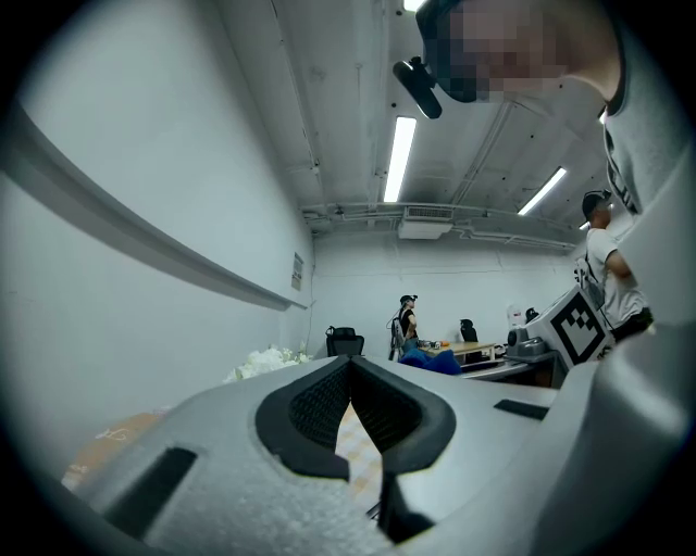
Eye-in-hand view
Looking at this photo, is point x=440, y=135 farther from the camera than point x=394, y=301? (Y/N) N
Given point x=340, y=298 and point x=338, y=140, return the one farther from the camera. point x=340, y=298
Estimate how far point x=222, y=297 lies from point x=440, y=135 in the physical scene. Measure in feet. 10.2
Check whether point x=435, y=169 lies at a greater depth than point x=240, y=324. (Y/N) Y
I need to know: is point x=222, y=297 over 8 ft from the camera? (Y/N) N
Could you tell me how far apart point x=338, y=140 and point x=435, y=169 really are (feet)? 5.2
